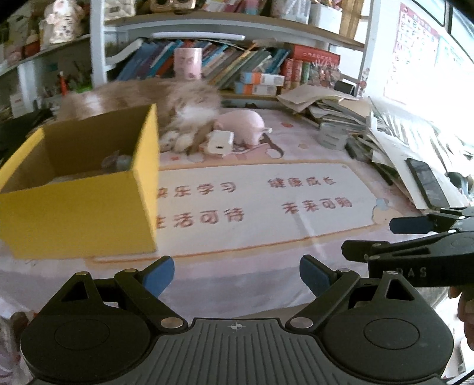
Is the width of the white charger block near [220, 143] under 60 millimetres?
1) Yes
2) No
-> 1
Image-space vertical direction needed to move the fluffy cat onto the yellow cardboard box near [80, 213]: up or down?
1) up
2) down
-> 2
In the picture, does the path from the white charger block near [220, 143] to the yellow cardboard box near [80, 213] go down or up?
1) down
2) up
-> 1
Which way, right or left, should the fluffy cat be shifted to be centred horizontally in the image?
1) right
2) left
-> 1
